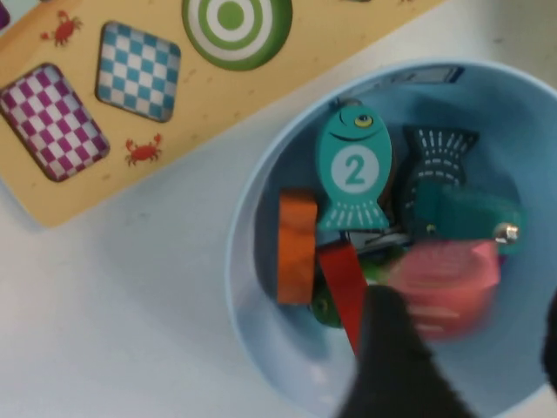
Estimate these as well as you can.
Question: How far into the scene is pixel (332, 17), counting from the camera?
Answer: 159mm.

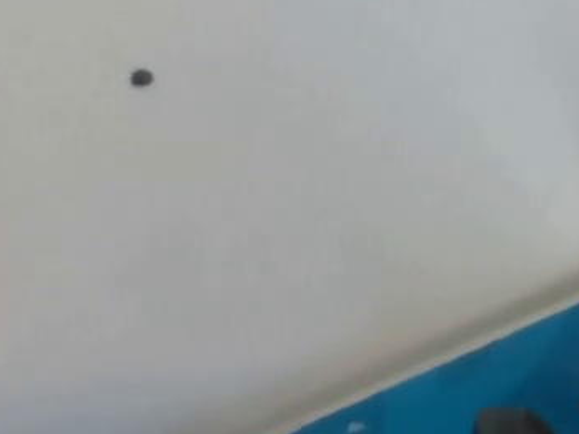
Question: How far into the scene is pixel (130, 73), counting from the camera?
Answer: 144mm.

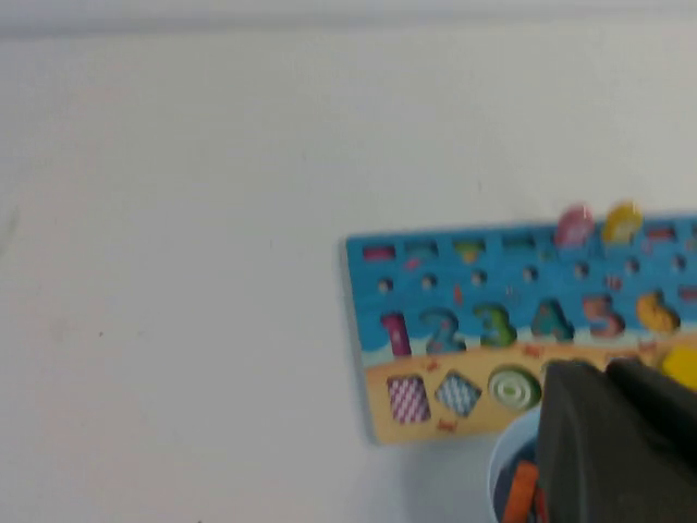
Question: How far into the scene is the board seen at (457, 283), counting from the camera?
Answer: 471mm.

